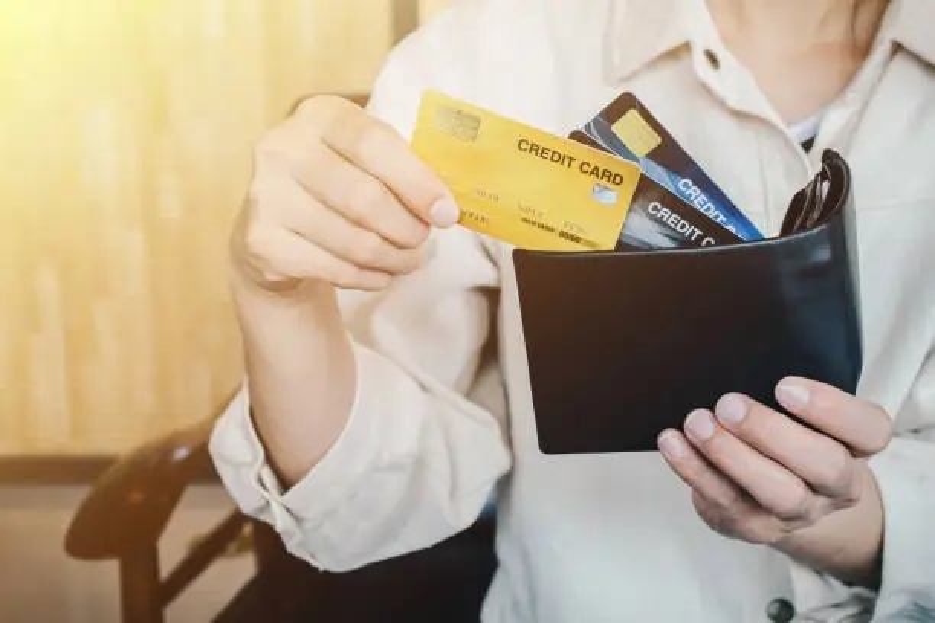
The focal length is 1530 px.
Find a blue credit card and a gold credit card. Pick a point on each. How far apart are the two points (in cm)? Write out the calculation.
Blue credit card: pixel (665, 161), depth ≈ 55.3 cm
Gold credit card: pixel (524, 179), depth ≈ 54.8 cm
Gap across the image ≈ 5.2 cm
Depth gap = 55.3 - 54.8 = 0.5 cm
Total distance = √(gap across the image² + depth gap²) = √(5.2² + 0.5²) = 5.2 cm
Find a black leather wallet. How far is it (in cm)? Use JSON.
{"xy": [691, 322], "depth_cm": 53.0}
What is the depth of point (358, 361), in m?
0.66
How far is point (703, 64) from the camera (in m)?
0.66
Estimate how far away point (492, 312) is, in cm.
72.7
